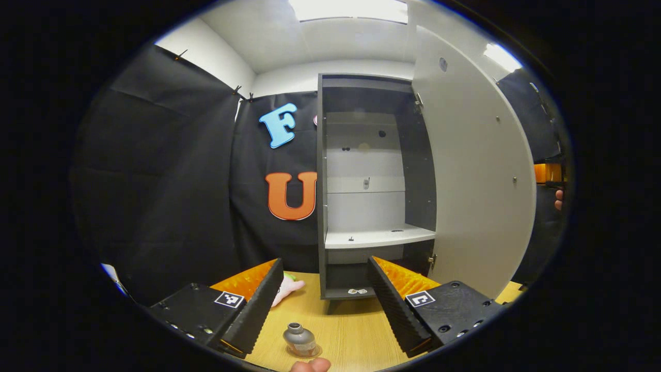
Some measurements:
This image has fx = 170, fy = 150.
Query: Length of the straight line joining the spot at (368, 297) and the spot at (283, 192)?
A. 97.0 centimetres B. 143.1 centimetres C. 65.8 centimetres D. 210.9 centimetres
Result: C.
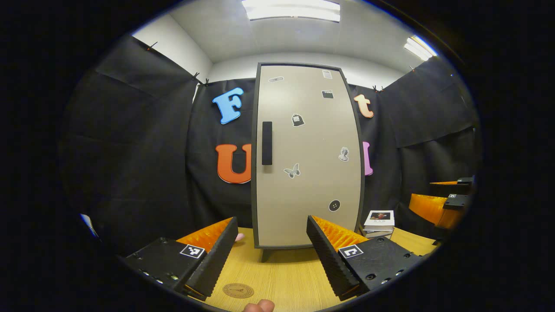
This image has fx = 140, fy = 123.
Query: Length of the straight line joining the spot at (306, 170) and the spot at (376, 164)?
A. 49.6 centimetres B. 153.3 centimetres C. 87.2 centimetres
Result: C.
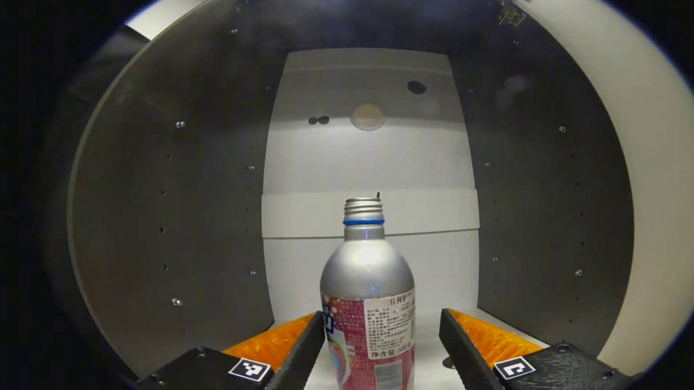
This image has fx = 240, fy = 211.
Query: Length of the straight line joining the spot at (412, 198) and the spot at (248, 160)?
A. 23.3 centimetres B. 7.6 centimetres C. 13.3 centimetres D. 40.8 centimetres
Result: A.
